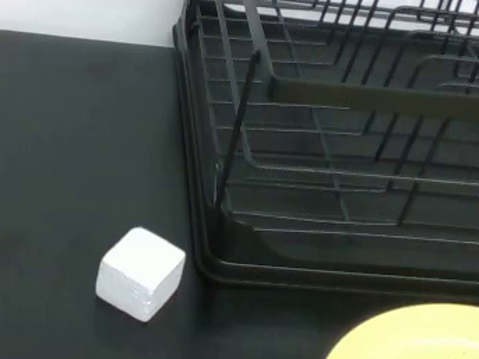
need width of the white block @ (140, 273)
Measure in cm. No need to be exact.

4 cm

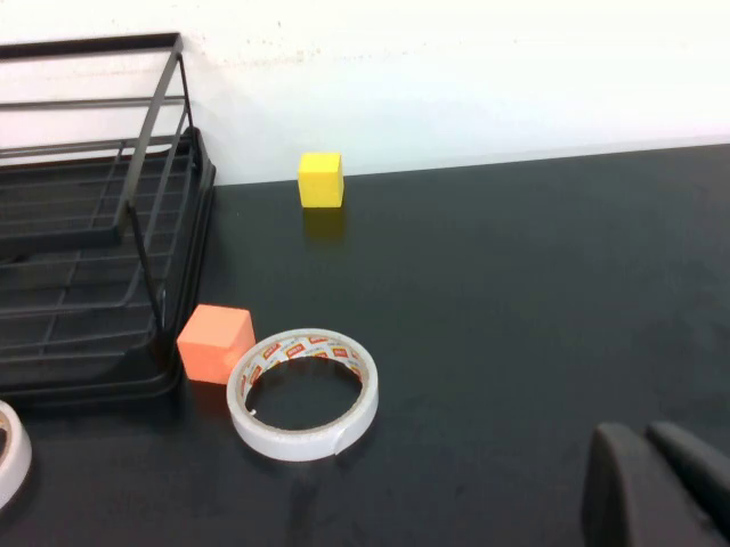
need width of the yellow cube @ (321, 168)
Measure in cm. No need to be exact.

4 cm

